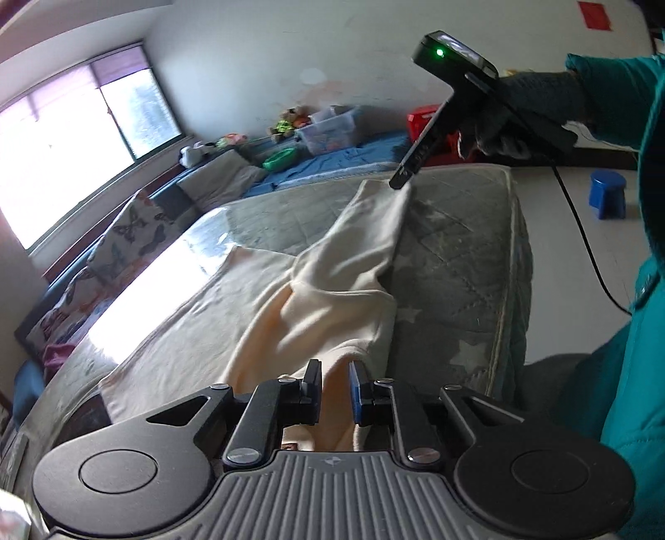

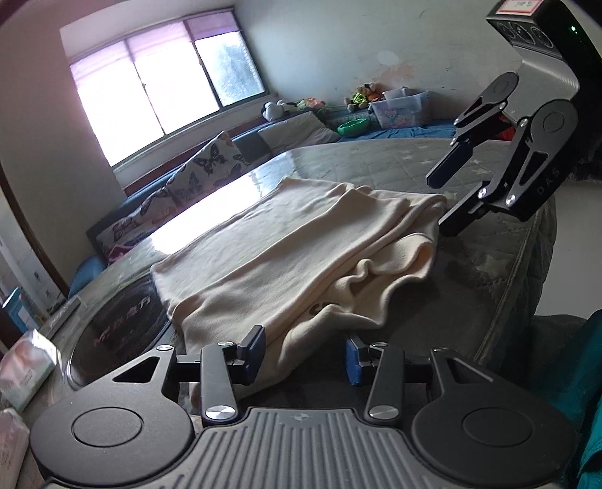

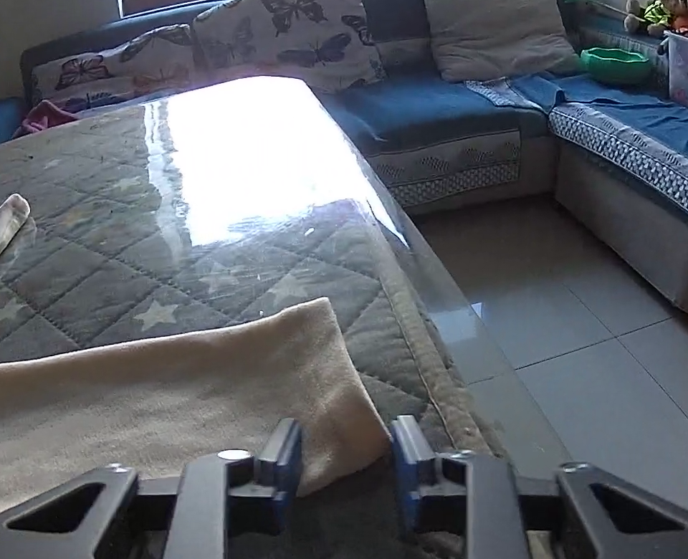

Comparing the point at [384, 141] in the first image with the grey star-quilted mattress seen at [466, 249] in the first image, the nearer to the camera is the grey star-quilted mattress seen at [466, 249] in the first image.
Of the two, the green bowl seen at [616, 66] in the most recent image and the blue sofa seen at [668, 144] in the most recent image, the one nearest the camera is the blue sofa.
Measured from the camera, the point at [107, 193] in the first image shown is 2.03m away.
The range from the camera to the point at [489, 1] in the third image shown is 1.80m.
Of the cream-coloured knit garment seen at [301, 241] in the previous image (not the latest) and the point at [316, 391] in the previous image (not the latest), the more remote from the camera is the cream-coloured knit garment seen at [301, 241] in the previous image (not the latest).
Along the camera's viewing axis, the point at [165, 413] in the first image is 0.07m out.
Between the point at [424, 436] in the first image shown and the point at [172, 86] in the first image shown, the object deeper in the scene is the point at [172, 86] in the first image shown.
